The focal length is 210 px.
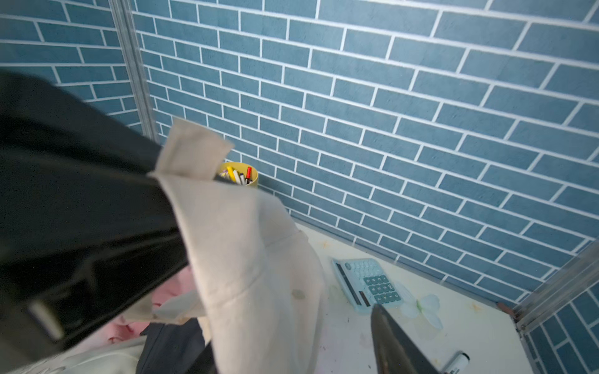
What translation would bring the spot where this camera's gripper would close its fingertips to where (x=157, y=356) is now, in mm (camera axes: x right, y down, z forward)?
(-181, 138, 166)

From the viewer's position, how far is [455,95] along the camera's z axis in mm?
401

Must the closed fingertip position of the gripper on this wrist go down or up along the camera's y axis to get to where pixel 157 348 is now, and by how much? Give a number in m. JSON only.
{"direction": "down", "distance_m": 0.131}

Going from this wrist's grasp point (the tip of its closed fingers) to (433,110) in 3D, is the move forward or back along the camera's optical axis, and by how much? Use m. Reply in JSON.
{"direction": "forward", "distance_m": 0.330}

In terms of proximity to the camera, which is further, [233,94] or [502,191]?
[233,94]

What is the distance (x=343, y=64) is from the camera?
0.451m

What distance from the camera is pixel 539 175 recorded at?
0.393 meters

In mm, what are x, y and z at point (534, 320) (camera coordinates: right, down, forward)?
(541, 276, 488)

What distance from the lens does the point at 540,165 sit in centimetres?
38.7

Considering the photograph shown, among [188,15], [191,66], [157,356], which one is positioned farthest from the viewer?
[191,66]

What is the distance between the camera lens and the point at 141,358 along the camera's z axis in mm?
250

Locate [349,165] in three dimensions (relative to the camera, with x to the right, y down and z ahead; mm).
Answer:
(123, -68, 543)

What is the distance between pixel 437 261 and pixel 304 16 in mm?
636

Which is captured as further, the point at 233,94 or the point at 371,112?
the point at 233,94

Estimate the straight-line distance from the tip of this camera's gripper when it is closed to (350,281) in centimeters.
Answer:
41.7

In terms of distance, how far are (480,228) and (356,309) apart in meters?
0.334

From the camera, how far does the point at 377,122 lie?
0.474m

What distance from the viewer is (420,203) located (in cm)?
51.2

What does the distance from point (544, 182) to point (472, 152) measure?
5.04 inches

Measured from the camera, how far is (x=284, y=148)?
59.6 centimetres

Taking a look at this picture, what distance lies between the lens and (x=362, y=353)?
0.388m

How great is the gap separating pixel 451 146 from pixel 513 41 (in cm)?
17.2

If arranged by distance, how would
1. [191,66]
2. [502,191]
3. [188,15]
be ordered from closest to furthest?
[502,191] < [188,15] < [191,66]

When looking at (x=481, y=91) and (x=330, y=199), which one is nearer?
(x=481, y=91)

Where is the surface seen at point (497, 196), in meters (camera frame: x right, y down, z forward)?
(0.405, 0.004, 0.437)

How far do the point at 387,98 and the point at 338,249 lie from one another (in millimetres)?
368

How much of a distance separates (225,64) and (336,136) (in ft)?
1.134
